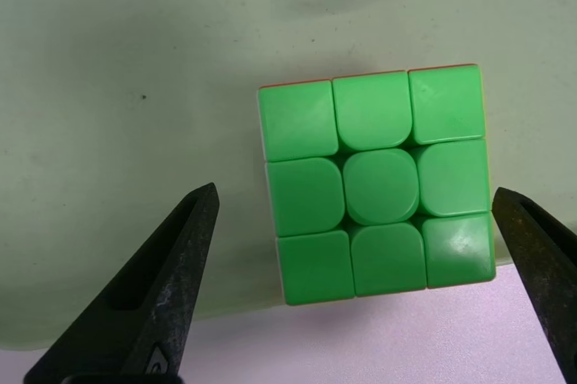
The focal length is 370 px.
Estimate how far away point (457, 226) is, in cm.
9.7
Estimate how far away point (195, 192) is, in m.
0.112
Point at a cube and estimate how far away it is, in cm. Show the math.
Position in the image: (370, 95)
Endpoints: (369, 74), (377, 148)
Apparent size = √((377 - 369)² + (148 - 74)²) = 74 px
Actual size ≈ 1.9 cm
Distance = focal length × actual size / apparent size = 370 × 1.9 / 74 = 9.5 cm
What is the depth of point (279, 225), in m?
0.096
